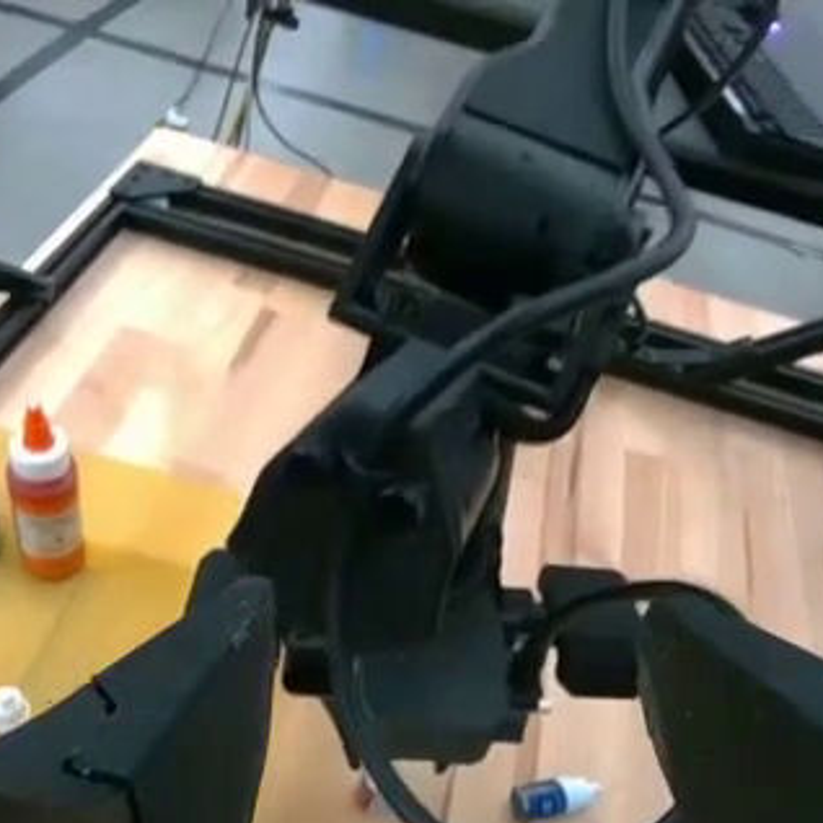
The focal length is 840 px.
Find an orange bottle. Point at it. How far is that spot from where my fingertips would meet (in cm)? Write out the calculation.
Where the fingertips would meet: pixel (468, 620), depth ≈ 11.0 cm
Orange bottle: pixel (40, 454), depth ≈ 41.1 cm
Forward = object depth - fingertip depth = 41.1 - 11.0 = 30.1 cm
Right of the fingertips ≈ -18.2 cm
Down from the fingertips ≈ -2.9 cm
Straight-line distance = sqrt(forward^2 + right^2 + down^2) = sqrt(30.1^2 + (-18.2)^2 + (-2.9)^2) = 35.3 cm
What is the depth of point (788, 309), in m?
2.389
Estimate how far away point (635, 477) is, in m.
0.631
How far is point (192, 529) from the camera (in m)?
0.516
